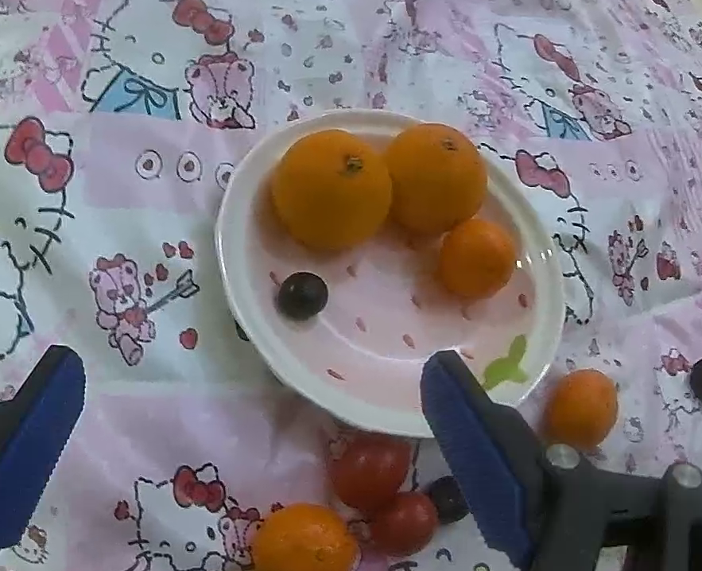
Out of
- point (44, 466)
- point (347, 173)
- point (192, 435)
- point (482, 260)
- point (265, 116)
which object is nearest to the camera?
point (44, 466)

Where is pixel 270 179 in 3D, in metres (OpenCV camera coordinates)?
(-0.043, -0.057, 0.258)

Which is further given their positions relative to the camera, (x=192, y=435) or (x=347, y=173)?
(x=347, y=173)

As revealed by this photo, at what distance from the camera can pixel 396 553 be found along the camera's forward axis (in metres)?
0.20

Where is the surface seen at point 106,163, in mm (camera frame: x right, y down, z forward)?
(-126, -62, 226)

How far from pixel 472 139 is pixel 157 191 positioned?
0.716ft

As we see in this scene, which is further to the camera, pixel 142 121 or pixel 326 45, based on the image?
pixel 326 45

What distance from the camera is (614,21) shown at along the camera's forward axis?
17.62 inches

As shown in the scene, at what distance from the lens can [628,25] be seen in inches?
19.74

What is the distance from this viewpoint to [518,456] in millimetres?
83

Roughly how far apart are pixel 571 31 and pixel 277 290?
0.42 m

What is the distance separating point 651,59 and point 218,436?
0.62 meters

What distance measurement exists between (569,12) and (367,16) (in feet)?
0.88

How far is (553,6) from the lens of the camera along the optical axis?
43.1 centimetres

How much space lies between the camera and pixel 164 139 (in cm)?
24.7

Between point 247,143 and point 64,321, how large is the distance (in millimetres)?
145

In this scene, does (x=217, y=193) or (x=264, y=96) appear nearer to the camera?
(x=217, y=193)

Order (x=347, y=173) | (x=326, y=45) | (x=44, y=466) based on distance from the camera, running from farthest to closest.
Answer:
1. (x=326, y=45)
2. (x=347, y=173)
3. (x=44, y=466)

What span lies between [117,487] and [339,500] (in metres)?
0.10

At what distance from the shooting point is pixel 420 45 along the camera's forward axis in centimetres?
35.7

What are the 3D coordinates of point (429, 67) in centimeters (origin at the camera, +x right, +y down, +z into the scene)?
(6.6, -16.4, 34.8)

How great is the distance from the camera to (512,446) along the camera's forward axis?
0.09 metres

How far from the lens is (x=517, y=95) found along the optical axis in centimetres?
36.9
